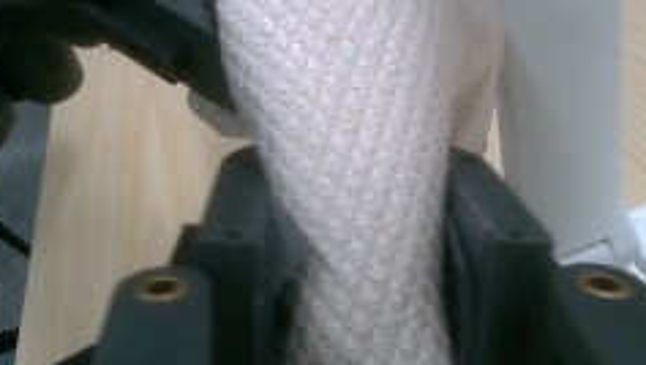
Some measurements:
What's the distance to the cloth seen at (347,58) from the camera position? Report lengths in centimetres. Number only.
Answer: 8.7
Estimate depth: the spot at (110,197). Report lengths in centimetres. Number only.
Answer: 32.2
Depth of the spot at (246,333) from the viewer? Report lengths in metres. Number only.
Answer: 0.071
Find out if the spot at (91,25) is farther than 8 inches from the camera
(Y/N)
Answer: N
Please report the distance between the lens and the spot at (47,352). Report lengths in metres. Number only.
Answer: 0.253
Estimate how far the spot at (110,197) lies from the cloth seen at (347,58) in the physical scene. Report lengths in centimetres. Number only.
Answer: 26.5
